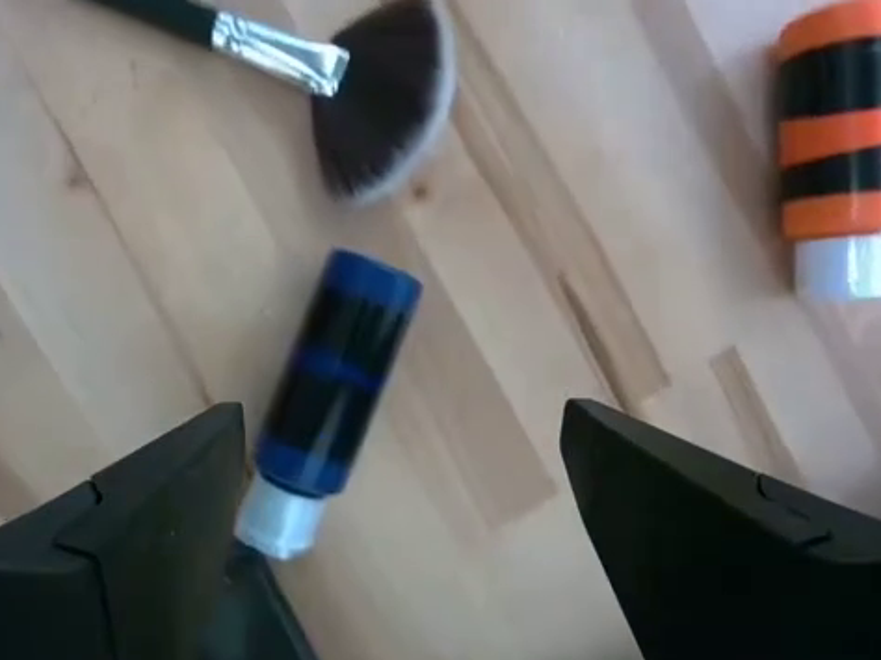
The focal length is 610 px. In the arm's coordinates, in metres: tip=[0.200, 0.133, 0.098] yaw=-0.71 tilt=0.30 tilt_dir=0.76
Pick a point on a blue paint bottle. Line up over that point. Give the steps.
Blue paint bottle: pixel (331, 395)
Going straight down, the gripper lands at: (387, 372)
Offset right in the image ≈ -0.018 m
Offset up in the image ≈ -0.006 m
Image right, in the arm's axes = (cos(yaw), sin(yaw)) = (cos(-0.71), sin(-0.71)) = (0.758, -0.652)
Image up, in the arm's axes = (-sin(yaw), cos(yaw)) = (0.652, 0.758)
Move = offset right × image right + offset up × image up = -0.018 × (0.758, -0.652) + (-0.006) × (0.652, 0.758) = (-0.018, 0.007) m
New position = tip + move = (0.200, 0.133) + (-0.018, 0.007) = (0.182, 0.140) m
Distance to move = √((-0.018)² + 0.007²) = 0.019 m
Lined up already (within 0.02 m)? 0.019 < 0.02, so yes
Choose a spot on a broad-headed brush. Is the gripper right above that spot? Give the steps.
Broad-headed brush: pixel (374, 97)
Going straight down, the gripper lands at: (387, 372)
Offset right in the image ≈ -0.004 m
Offset up in the image ≈ 0.093 m
Image right, in the arm's axes = (cos(yaw), sin(yaw)) = (cos(-0.71), sin(-0.71)) = (0.758, -0.652)
Image up, in the arm's axes = (-sin(yaw), cos(yaw)) = (0.652, 0.758)
Move = offset right × image right + offset up × image up = -0.004 × (0.758, -0.652) + 0.093 × (0.652, 0.758) = (0.058, 0.073) m
New position = tip + move = (0.200, 0.133) + (0.058, 0.073) = (0.258, 0.206) m
Distance to move = √(0.058² + 0.073²) = 0.093 m
Lined up (within 0.02 m)? 0.093 ≥ 0.02, so no
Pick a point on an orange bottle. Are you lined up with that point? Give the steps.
Orange bottle: pixel (839, 149)
Going straight down, the gripper lands at: (387, 372)
Offset right in the image ≈ 0.152 m
Offset up in the image ≈ 0.074 m
Image right, in the arm's axes = (cos(yaw), sin(yaw)) = (cos(-0.71), sin(-0.71)) = (0.758, -0.652)
Image up, in the arm's axes = (-sin(yaw), cos(yaw)) = (0.652, 0.758)
Move = offset right × image right + offset up × image up = 0.152 × (0.758, -0.652) + 0.074 × (0.652, 0.758) = (0.163, -0.043) m
New position = tip + move = (0.200, 0.133) + (0.163, -0.043) = (0.363, 0.090) m
Distance to move = √(0.163² + (-0.043)²) = 0.169 m
Lined up (within 0.02 m)? 0.169 ≥ 0.02, so no
